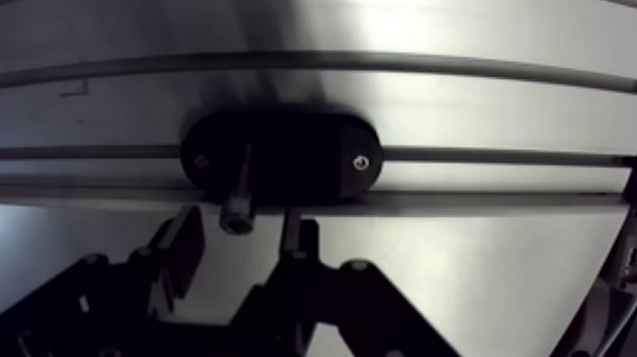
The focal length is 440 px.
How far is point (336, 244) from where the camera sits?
24.4 centimetres

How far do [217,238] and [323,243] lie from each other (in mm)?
61

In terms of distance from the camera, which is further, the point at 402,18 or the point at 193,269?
the point at 402,18

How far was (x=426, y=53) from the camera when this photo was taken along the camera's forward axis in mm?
194

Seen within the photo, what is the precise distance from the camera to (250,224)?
183 mm

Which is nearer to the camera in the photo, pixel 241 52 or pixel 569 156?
pixel 241 52

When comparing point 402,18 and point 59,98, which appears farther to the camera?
point 59,98

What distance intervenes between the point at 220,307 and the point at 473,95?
8.07 inches

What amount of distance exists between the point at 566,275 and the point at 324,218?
17.4 cm

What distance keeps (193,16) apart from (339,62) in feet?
0.239

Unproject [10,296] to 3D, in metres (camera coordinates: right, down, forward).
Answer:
(-0.262, 0.100, 0.290)

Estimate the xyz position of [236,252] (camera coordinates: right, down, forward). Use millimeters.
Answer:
(-48, 43, 249)

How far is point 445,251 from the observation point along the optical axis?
0.246 meters

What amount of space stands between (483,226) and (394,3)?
0.134m

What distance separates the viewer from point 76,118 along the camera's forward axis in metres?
0.215

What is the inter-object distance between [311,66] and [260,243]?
0.342 feet

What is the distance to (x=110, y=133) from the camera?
0.722 ft

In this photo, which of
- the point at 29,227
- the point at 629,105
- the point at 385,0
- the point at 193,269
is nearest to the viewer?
the point at 193,269

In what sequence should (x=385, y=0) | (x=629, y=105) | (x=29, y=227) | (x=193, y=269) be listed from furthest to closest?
(x=29, y=227)
(x=629, y=105)
(x=385, y=0)
(x=193, y=269)

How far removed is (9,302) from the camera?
29.5 centimetres

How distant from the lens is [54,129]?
218 millimetres

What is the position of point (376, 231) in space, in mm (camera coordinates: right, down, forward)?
(32, 29, 238)

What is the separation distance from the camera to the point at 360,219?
0.234 meters
